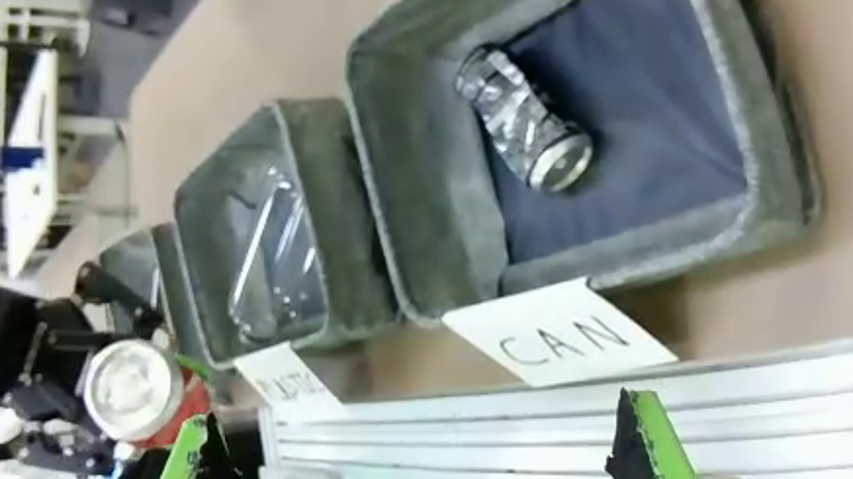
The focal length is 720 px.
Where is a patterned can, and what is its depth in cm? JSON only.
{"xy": [523, 120], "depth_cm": 46.4}
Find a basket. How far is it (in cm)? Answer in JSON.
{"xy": [752, 65], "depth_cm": 31.6}
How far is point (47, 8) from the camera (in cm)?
412.6
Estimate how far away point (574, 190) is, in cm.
48.1
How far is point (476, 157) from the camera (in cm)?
54.6
